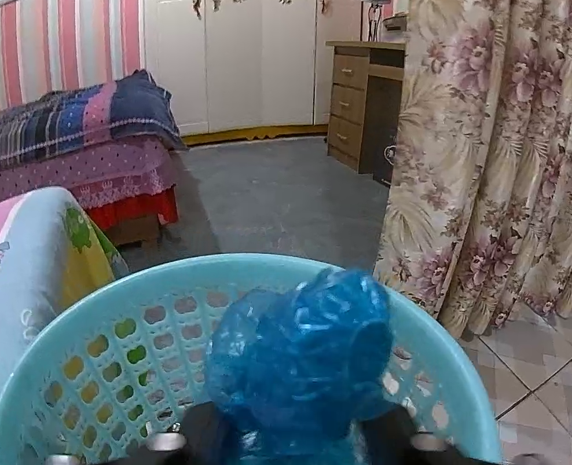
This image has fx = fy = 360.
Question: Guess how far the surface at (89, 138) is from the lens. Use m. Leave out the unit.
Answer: 0.914

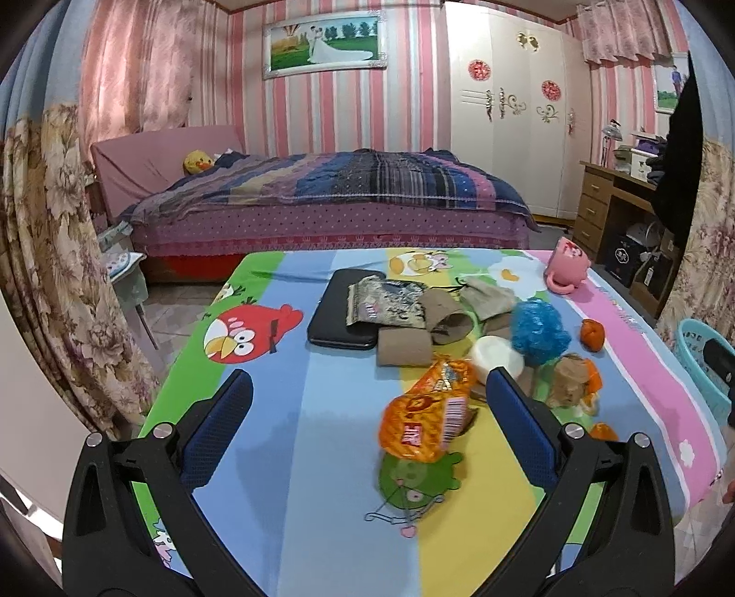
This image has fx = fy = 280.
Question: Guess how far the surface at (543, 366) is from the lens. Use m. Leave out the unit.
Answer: 0.263

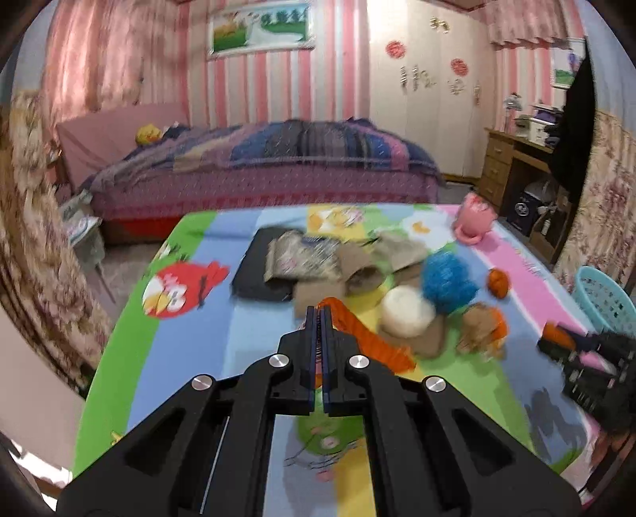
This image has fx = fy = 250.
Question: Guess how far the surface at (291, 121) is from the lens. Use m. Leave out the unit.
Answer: 2.380

